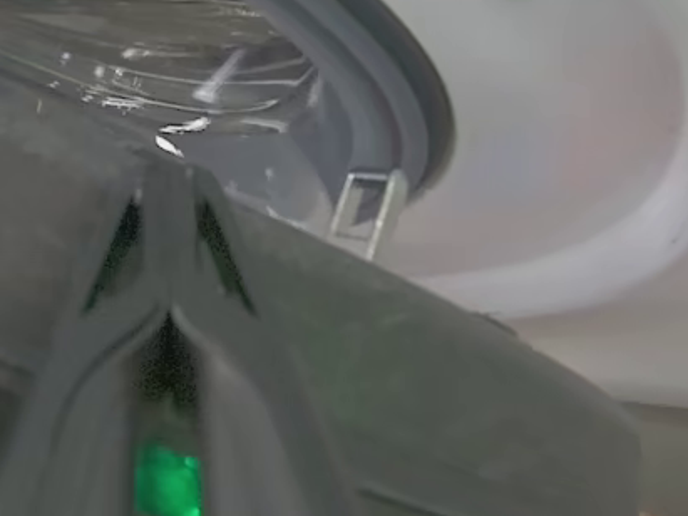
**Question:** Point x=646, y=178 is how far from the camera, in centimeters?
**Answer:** 29.3 cm.

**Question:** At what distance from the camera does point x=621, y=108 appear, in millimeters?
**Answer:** 253 mm.

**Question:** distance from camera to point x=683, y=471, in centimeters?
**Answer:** 60.7 cm.

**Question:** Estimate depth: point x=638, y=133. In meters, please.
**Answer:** 0.265 m.

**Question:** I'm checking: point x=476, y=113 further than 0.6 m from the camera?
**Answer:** No.

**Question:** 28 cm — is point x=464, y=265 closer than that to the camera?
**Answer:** No.

